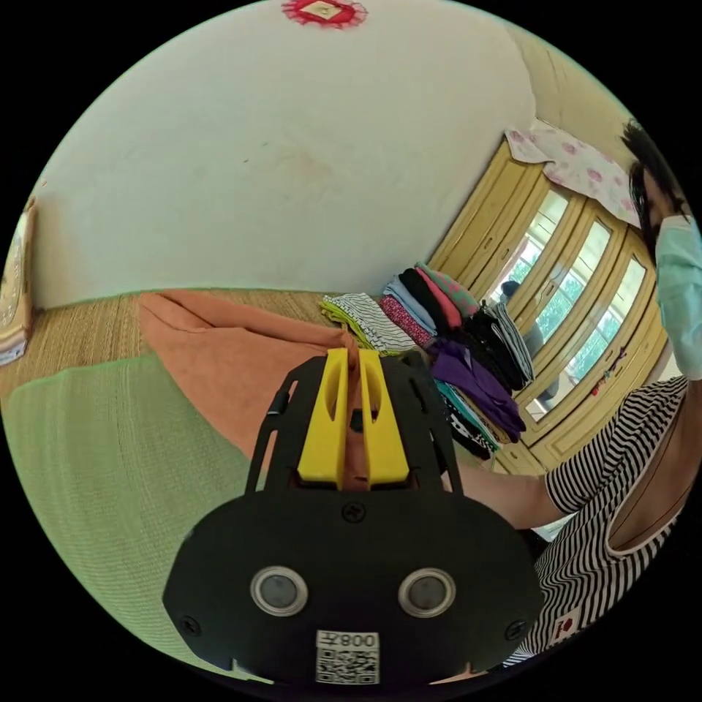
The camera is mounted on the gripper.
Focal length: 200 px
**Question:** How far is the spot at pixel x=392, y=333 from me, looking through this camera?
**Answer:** 88.8 centimeters

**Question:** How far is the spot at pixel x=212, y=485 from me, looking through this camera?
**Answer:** 22.3 centimeters

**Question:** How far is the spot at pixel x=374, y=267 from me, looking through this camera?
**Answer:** 111.6 centimeters

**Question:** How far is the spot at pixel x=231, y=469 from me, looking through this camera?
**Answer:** 25.4 centimeters

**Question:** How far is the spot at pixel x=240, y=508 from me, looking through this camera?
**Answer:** 4.6 centimeters

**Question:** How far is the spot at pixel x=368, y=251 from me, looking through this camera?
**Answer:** 99.9 centimeters

